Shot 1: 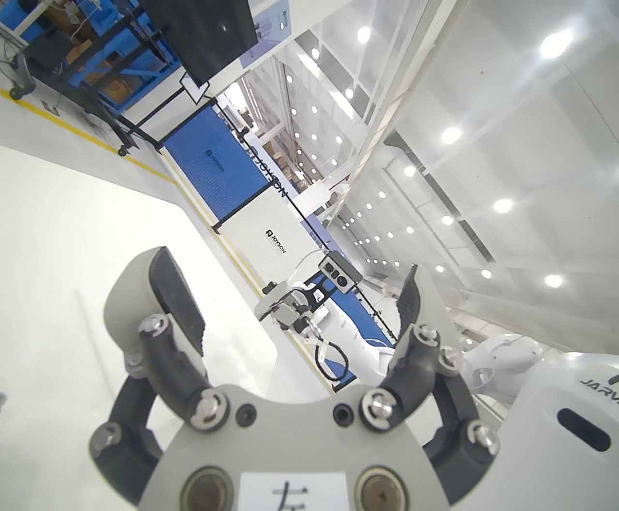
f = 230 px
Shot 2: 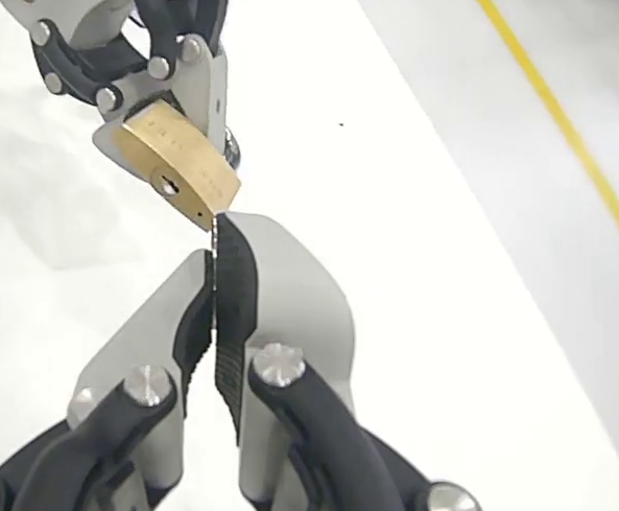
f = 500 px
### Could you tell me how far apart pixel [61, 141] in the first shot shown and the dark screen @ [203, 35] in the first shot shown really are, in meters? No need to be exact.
roughly 1.5 metres

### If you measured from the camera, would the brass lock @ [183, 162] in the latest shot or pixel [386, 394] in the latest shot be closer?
the brass lock @ [183, 162] in the latest shot

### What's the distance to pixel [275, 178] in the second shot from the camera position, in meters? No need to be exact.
roughly 0.4 metres

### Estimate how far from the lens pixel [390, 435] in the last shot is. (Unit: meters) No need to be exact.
roughly 0.4 metres

